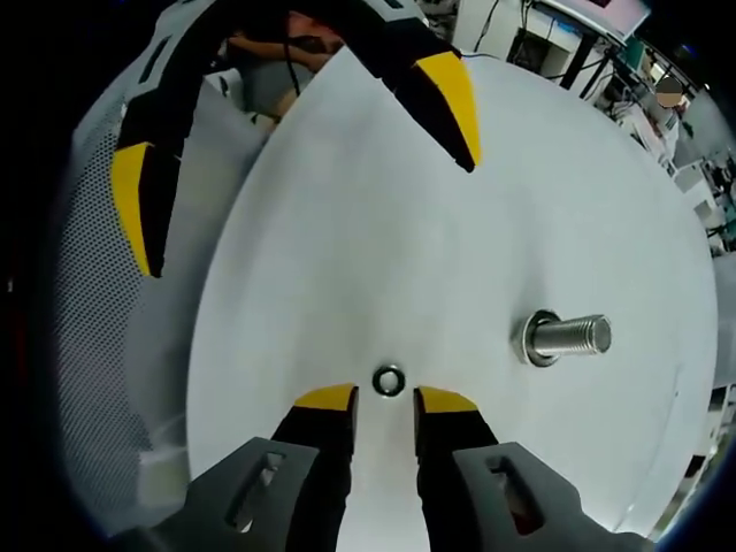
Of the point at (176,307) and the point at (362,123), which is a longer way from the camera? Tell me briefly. The point at (362,123) is farther.
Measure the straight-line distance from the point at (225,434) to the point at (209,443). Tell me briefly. Around 0.023m.
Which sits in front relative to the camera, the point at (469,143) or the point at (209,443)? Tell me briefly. The point at (469,143), by the look of it.
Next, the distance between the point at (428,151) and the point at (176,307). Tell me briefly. About 0.241m, straight-line.
